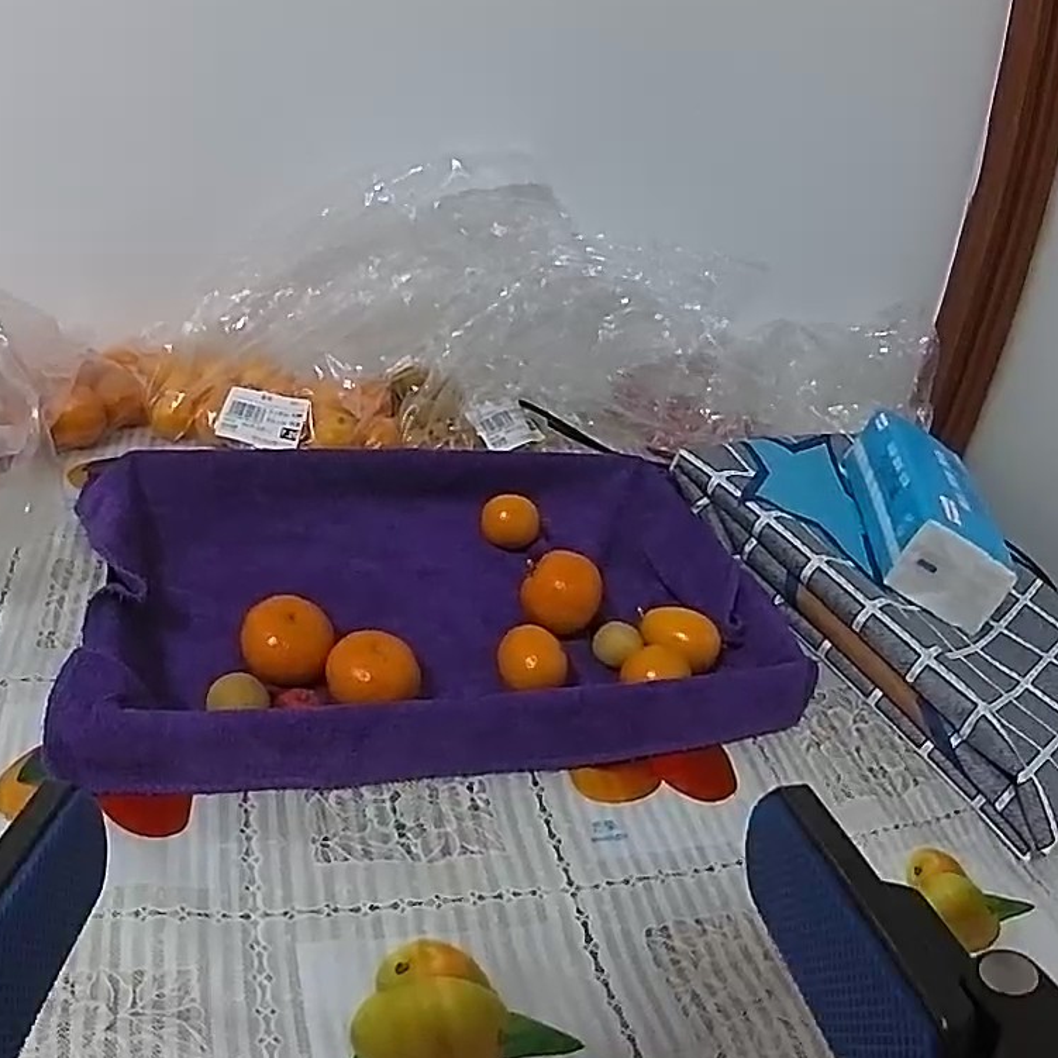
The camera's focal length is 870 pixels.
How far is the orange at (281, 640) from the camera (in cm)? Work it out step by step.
Physical span ~ 4.2 cm
Edge pixels: (240, 640), (334, 640)
Span in pixels = 334 - 240 = 94 px
Distance from the camera = focal length * physical span / span in pixels = 870 * 4.2 / 94 = 38.9 cm
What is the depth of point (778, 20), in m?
0.55
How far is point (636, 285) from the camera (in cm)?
63.8
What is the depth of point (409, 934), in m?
0.29
